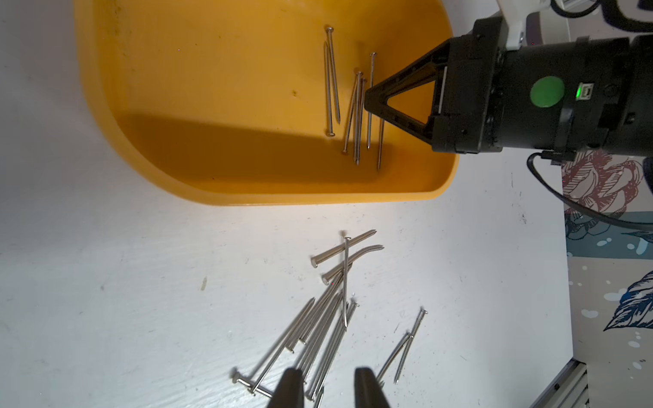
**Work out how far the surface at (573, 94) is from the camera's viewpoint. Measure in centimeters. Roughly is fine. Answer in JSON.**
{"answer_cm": 14}

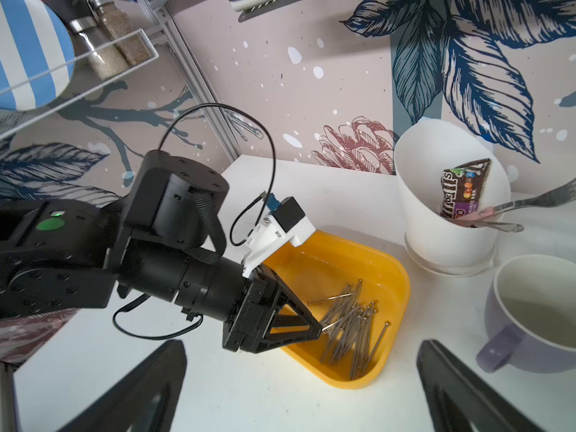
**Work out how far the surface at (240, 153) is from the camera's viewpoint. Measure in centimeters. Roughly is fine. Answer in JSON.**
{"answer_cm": 82}

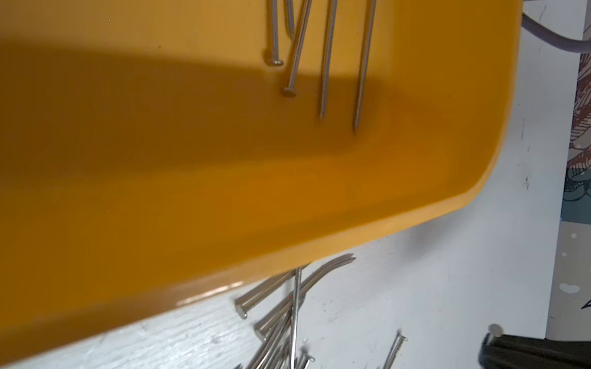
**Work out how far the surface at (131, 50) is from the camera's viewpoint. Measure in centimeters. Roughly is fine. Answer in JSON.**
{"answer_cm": 11}

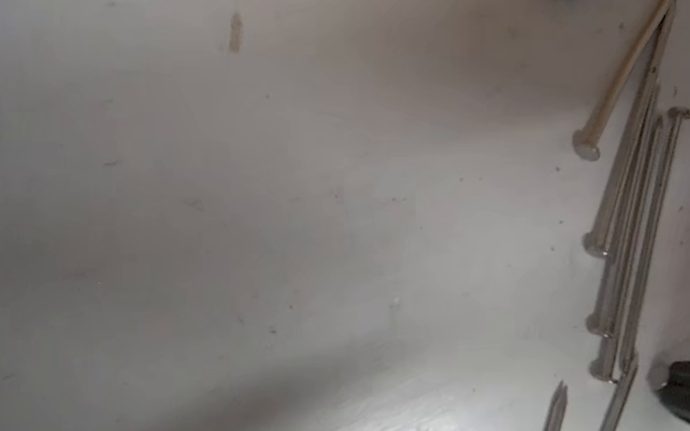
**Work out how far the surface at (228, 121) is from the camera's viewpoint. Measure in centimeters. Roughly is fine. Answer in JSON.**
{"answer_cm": 14}

